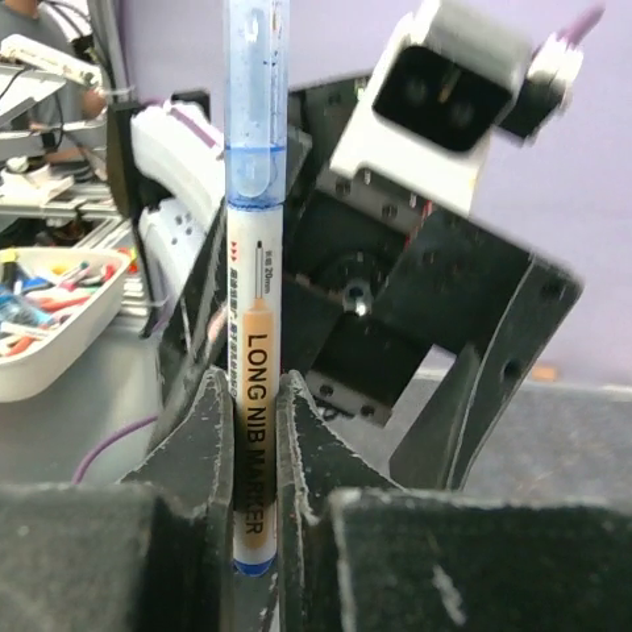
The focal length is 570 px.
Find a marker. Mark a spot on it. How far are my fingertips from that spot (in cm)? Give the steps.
Where the fingertips would meet: pixel (259, 382), depth ≈ 15.0 cm
Marker: pixel (266, 194), depth ≈ 10.6 cm
Ahead = object depth - fingertip depth = 10.6 - 15.0 = -4.4 cm
Right of the fingertips ≈ 0.2 cm
Down from the fingertips ≈ -4.0 cm
Distance = √(ahead² + right² + down²) = √((-4.4)² + 0.2² + (-4.0)²) = 5.9 cm
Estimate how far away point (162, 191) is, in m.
0.54
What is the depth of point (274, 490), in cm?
7.6
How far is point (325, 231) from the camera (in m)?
0.23
